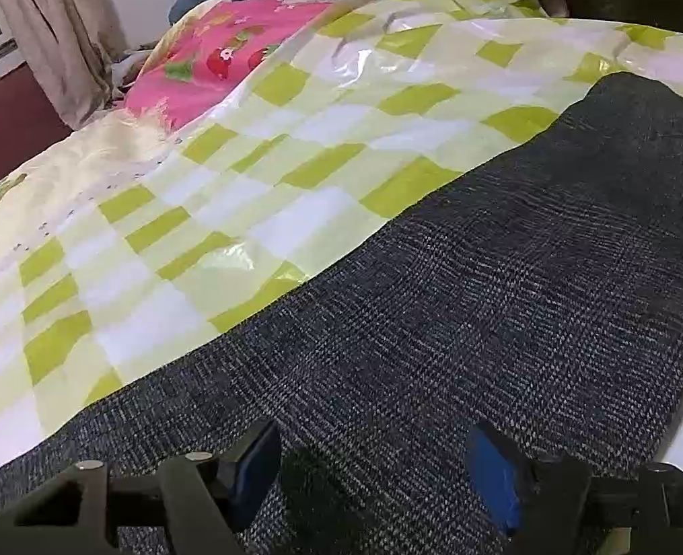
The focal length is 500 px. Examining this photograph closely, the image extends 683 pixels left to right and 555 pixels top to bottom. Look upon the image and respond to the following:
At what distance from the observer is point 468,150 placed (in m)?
0.304

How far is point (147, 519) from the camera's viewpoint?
8.9cm

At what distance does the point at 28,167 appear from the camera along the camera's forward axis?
0.851m

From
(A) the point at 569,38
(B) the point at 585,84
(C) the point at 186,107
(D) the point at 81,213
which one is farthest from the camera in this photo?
(C) the point at 186,107

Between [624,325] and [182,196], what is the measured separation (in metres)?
0.387

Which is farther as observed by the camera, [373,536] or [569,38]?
[569,38]

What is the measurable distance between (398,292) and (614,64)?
31.1 centimetres

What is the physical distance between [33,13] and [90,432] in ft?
6.807

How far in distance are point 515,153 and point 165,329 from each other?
21.9 centimetres

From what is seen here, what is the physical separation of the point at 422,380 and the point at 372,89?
347mm

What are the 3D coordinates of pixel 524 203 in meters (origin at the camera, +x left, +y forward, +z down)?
(-0.089, 0.233, -0.037)

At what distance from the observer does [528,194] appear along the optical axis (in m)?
0.236

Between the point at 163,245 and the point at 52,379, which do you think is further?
the point at 163,245

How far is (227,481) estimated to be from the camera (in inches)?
3.89

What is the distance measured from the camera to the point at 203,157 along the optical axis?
0.505 meters

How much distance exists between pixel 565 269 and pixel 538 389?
6.1 cm

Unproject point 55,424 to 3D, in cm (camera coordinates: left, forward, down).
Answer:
(14.6, 21.6, 7.0)

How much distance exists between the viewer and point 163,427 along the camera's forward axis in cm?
18.1

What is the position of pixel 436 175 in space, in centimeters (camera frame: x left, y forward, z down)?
(-5.5, 28.7, -6.0)

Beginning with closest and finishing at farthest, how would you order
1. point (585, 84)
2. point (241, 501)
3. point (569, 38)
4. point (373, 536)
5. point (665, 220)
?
point (241, 501)
point (373, 536)
point (665, 220)
point (585, 84)
point (569, 38)

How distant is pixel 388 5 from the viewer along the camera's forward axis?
0.553 metres

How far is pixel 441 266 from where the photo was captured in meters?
0.218

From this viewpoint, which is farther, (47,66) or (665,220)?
(47,66)
